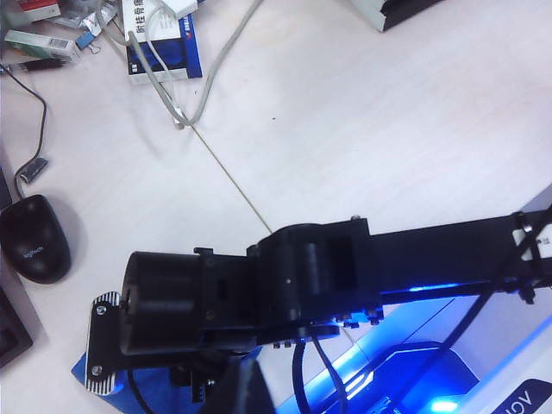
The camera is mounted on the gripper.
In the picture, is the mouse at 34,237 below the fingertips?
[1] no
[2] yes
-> 1
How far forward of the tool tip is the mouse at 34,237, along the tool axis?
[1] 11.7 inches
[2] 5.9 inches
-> 1
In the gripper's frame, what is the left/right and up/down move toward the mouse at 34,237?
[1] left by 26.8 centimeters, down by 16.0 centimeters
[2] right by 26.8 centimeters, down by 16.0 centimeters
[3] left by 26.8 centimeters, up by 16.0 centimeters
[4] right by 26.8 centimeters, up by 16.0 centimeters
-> 1
